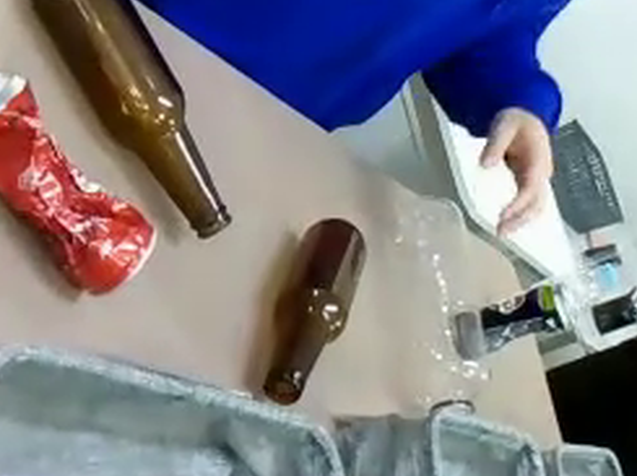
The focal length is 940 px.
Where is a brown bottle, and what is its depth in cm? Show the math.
Position in the image: (94, 24)
Endpoints: (105, 121), (174, 80)
Apparent size = sqrt((174 - 105)^2 + (121 - 80)^2) = 80 px
Actual size: about 5.0 cm
Depth = focal length * actual size / apparent size = 940 * 5.0 / 80 = 58.8 cm
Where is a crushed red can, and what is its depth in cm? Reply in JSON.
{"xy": [100, 240], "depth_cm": 47.9}
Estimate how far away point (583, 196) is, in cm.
227.4
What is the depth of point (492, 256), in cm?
129.2
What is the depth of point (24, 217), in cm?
49.3
